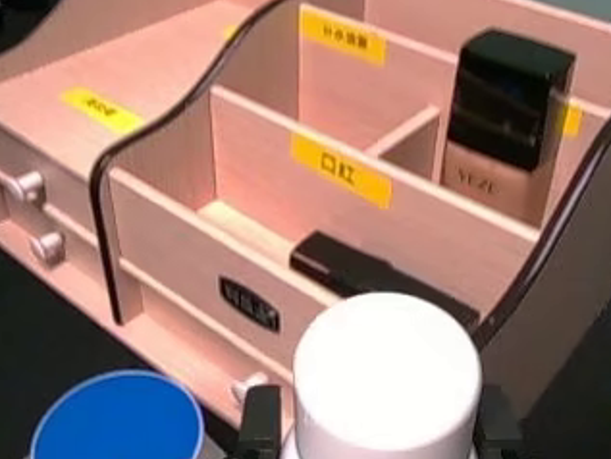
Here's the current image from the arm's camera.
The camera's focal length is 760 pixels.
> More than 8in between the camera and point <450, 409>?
Nope
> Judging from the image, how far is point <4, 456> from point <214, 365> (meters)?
0.088m
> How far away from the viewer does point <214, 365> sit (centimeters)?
33.4cm
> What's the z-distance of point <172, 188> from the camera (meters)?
0.339m
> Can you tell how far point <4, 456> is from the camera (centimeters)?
30.9cm
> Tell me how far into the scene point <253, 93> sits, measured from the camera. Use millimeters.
351mm
